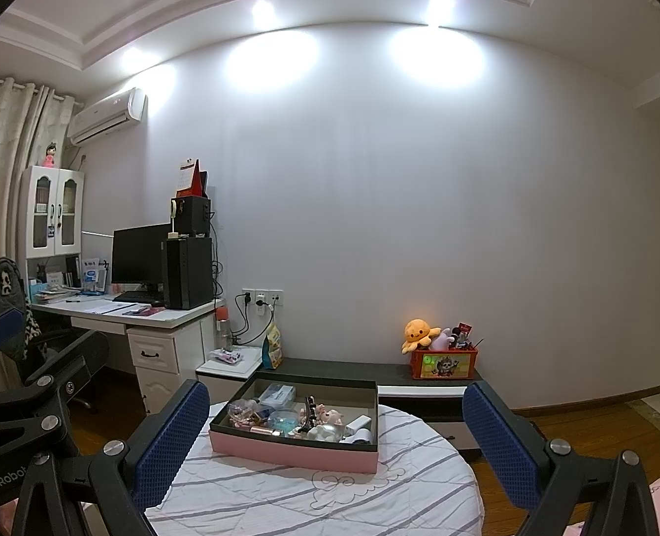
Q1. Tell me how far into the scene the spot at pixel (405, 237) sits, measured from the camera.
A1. 5 feet

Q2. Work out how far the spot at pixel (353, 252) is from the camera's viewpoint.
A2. 5 feet

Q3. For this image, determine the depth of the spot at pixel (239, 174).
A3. 5 feet

